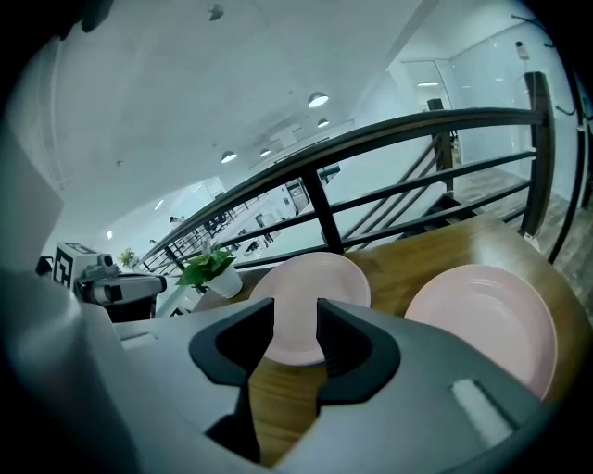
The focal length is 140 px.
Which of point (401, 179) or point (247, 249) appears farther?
point (247, 249)

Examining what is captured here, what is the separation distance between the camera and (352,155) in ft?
1.33

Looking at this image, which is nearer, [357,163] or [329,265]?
[329,265]

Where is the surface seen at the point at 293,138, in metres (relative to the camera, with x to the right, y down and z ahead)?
(-0.234, -4.003, 5.357)

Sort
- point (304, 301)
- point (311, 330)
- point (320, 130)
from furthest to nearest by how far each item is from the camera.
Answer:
point (320, 130)
point (304, 301)
point (311, 330)

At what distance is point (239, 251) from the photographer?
576.8 cm

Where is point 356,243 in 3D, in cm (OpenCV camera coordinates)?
(25.1, 5.2, 58.7)

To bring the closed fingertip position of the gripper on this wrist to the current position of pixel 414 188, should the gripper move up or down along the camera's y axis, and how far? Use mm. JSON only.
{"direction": "up", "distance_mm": 214}

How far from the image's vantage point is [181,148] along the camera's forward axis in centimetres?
287.6

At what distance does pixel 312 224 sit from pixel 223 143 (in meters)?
4.41

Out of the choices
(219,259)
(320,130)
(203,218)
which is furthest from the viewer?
(320,130)

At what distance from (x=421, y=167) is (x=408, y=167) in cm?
19.0

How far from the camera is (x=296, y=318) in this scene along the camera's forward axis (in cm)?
25.6

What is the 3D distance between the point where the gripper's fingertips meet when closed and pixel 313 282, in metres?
0.22

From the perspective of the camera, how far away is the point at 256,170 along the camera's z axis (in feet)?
22.08

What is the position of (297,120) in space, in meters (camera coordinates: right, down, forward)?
(-0.036, -4.725, 5.055)

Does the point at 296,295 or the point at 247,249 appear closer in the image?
the point at 296,295

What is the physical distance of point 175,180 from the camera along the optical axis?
3.54m

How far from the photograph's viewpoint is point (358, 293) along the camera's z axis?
0.750ft

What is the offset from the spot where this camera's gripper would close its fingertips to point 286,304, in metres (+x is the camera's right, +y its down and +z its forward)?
(-0.020, 0.109, 0.188)

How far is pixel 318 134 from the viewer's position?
590.9cm

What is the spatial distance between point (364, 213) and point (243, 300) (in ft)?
6.43

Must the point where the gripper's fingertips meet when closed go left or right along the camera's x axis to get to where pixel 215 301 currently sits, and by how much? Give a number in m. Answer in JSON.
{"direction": "left", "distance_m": 0.281}

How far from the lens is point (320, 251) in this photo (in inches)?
25.07

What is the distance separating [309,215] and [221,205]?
0.40 m

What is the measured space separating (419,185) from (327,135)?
22.520 ft

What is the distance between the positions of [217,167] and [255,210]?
2.49m
